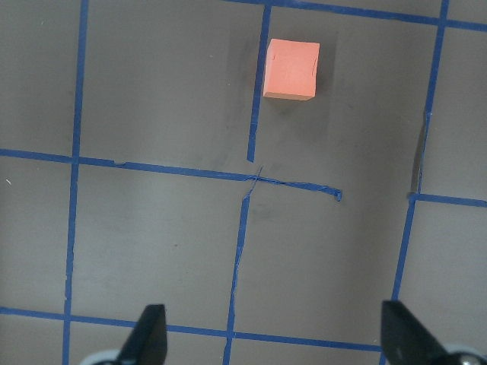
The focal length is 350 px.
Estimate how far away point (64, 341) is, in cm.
54.3
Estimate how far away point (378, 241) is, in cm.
51.7
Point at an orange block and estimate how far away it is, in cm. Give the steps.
Position in the image: (291, 61)
Edge pixels: (288, 98), (293, 41)
Apparent size = √((293 − 288)² + (98 − 41)²) = 57 px
Actual size ≈ 6.6 cm
Distance from the camera = focal length × actual size / apparent size = 350 × 6.6 / 57 = 40.5 cm
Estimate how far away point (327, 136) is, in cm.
49.6
